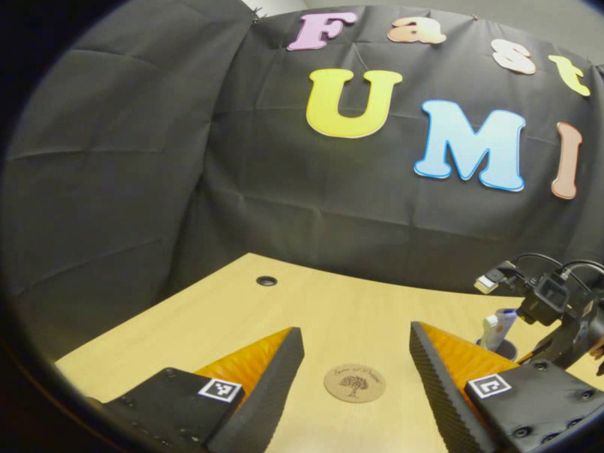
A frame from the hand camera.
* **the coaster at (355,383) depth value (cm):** 32.9
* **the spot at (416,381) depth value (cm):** 32.1
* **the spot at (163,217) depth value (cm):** 97.3
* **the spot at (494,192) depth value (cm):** 69.0
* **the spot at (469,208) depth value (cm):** 73.2
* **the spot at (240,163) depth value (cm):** 97.6
